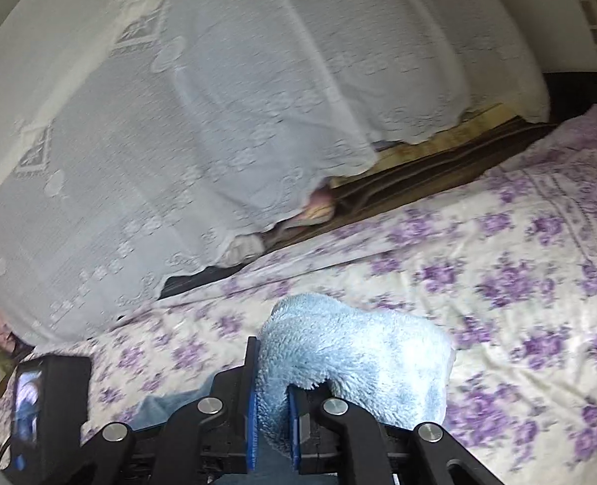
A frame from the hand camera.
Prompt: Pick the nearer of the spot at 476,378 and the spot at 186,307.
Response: Closer: the spot at 476,378

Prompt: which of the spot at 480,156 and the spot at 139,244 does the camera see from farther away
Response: That would be the spot at 139,244.

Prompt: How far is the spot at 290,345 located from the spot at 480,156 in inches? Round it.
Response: Best guess: 22 in.

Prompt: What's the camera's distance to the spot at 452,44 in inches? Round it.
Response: 17 in, roughly.

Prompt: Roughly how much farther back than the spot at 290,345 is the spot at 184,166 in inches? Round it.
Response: It's 19 in deeper.

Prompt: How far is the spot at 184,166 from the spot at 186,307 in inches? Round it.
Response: Best guess: 11 in.

